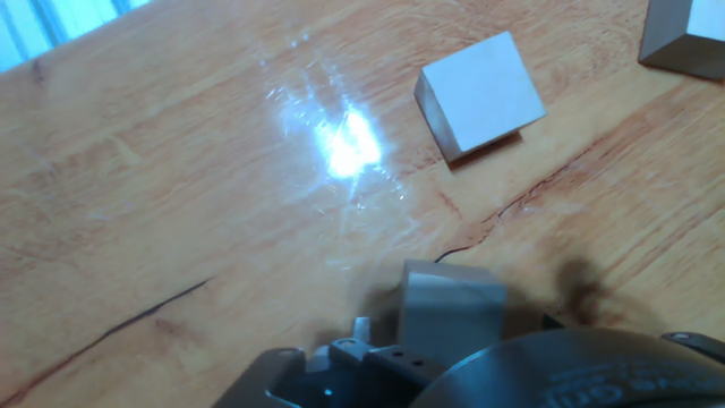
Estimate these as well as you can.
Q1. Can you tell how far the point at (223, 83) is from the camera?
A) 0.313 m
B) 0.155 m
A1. A) 0.313 m

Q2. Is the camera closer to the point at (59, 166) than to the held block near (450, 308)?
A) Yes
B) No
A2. B) No

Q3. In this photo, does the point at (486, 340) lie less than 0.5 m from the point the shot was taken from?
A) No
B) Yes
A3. B) Yes

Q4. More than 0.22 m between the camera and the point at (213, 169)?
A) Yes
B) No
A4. A) Yes

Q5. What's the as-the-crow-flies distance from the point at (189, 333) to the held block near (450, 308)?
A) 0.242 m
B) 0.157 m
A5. B) 0.157 m

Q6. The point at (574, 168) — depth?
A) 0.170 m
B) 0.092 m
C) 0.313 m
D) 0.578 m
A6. C) 0.313 m

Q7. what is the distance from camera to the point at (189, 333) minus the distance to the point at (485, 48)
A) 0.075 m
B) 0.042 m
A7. B) 0.042 m

